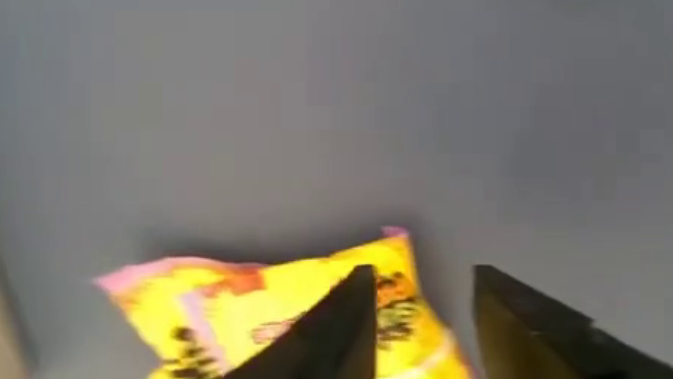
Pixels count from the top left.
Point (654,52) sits 0.091 m from the camera.
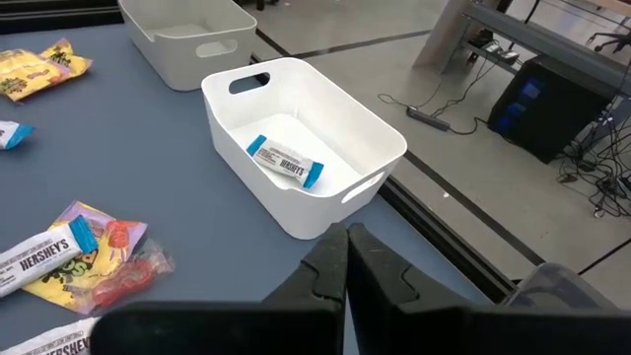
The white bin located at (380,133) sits 0.343 m from the camera.
